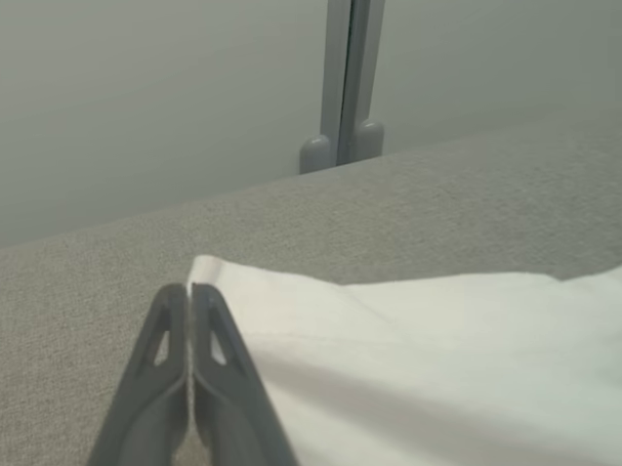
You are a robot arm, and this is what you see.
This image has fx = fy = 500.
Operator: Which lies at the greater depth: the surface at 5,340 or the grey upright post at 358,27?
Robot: It would be the grey upright post at 358,27.
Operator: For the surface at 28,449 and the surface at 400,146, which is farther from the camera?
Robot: The surface at 400,146 is deeper.
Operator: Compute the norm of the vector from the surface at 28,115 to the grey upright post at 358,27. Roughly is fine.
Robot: 369 mm or so.
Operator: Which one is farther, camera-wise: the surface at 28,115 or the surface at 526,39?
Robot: The surface at 526,39 lies farther out.
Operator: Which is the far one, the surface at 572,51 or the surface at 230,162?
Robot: The surface at 572,51, by depth.
